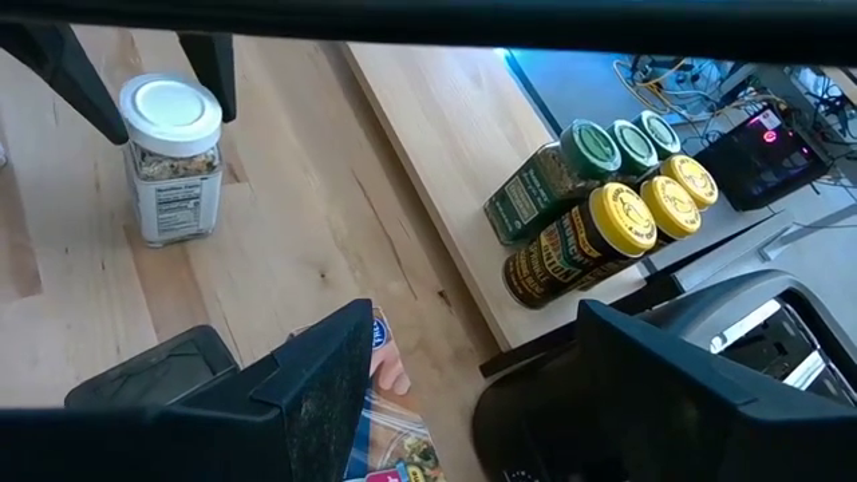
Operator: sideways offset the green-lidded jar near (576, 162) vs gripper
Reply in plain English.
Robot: 8.5 cm to the right.
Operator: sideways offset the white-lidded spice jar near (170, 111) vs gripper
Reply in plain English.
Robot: 14.1 cm to the left.
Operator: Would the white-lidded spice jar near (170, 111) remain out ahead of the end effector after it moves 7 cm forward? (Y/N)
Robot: Y.
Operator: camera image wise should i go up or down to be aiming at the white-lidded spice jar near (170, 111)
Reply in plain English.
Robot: Up, toward the white-lidded spice jar near (170, 111).
